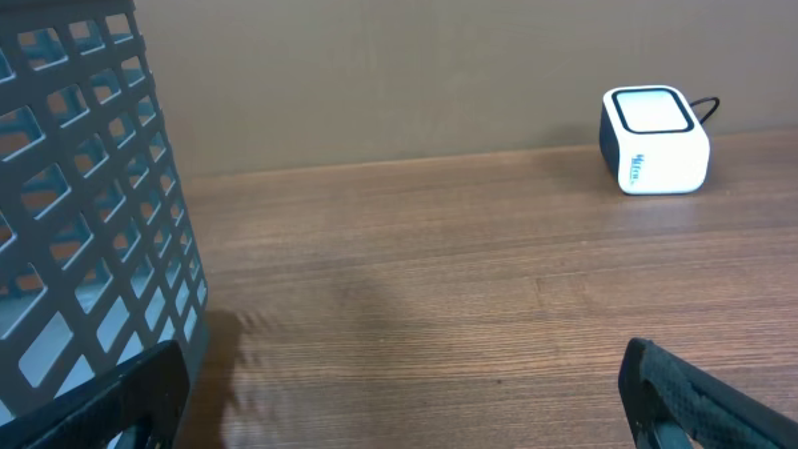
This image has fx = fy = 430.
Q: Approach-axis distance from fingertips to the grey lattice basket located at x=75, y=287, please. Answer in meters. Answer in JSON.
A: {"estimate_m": 0.070}
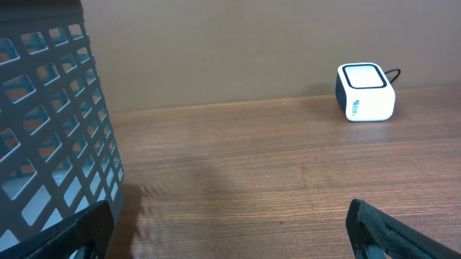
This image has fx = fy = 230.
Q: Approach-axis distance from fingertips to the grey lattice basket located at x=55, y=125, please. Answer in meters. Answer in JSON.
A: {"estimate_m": 0.092}
